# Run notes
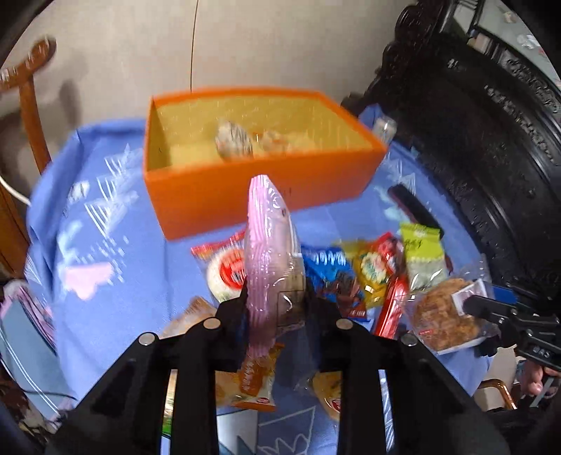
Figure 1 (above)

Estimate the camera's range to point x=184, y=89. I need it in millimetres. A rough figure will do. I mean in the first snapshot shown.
approx. 370mm

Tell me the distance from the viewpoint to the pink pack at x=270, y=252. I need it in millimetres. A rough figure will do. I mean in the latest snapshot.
approx. 85mm

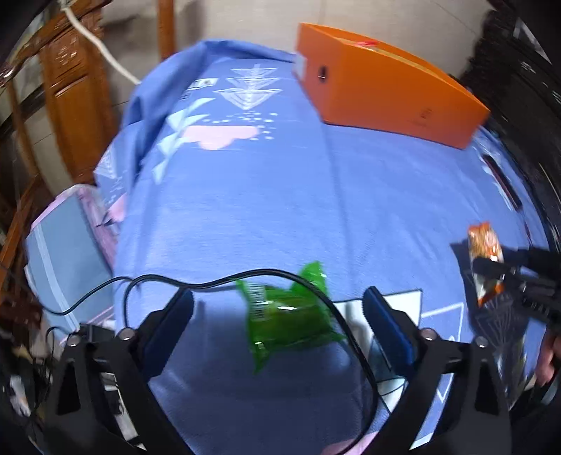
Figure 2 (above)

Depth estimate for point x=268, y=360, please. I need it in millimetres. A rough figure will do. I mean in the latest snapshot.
approx. 123mm

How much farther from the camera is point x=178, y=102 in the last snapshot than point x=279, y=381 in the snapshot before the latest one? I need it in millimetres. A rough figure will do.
100mm

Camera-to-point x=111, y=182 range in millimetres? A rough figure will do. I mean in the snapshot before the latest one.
approx. 290mm

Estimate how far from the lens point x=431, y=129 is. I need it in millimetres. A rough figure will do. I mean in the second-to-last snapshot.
approx. 434mm

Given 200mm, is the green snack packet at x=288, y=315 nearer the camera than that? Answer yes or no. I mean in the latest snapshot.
yes

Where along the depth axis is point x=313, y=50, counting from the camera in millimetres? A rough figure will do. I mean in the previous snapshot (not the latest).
approx. 384mm

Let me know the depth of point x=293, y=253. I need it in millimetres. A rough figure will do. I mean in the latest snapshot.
approx. 163mm

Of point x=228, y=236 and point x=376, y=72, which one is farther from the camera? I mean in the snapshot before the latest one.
point x=376, y=72

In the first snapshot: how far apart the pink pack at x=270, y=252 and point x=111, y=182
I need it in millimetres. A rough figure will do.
approx. 365mm

